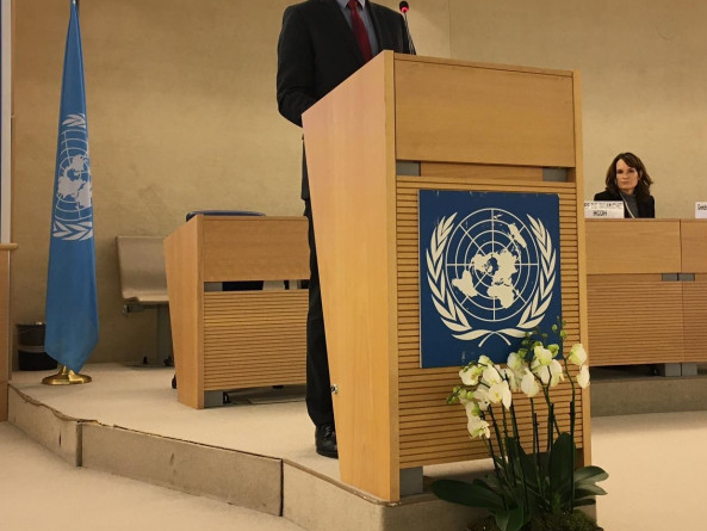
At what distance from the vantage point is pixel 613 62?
7.64 m

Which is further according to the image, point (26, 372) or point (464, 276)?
point (26, 372)

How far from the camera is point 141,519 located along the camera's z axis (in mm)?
2617

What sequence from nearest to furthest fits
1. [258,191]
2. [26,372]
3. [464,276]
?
1. [464,276]
2. [26,372]
3. [258,191]

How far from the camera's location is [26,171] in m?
6.32

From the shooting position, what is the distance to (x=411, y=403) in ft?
6.68

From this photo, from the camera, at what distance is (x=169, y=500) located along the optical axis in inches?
111

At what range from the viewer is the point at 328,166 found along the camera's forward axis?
2.37 meters

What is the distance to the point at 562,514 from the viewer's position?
6.73ft

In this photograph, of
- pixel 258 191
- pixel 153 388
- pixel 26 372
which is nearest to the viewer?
pixel 153 388

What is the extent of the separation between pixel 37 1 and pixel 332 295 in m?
4.89

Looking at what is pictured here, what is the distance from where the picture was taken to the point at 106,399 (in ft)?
13.8

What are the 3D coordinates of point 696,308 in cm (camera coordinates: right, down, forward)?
(164, 20, 441)

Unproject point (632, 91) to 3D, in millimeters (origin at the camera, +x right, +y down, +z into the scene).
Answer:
(2350, -1465, 7680)

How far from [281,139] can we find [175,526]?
475cm

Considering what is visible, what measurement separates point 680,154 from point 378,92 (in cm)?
637

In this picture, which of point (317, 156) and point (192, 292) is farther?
point (192, 292)

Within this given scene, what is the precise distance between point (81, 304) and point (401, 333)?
3.43 metres

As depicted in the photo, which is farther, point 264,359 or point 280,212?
point 280,212

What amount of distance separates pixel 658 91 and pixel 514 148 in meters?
6.12

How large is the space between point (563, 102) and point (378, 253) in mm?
600

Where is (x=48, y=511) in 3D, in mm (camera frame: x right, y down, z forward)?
(-878, 704, 2744)

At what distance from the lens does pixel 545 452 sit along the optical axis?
2098 millimetres
